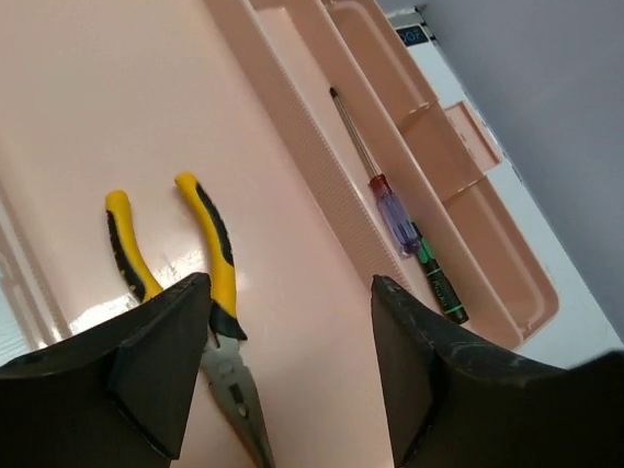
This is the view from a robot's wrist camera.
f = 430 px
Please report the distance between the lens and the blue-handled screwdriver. 0.374 m
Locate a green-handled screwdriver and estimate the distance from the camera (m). 441,287, 0.370 m
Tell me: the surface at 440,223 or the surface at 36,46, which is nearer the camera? the surface at 36,46
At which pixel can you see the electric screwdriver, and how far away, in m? no electric screwdriver visible
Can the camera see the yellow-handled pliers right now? yes
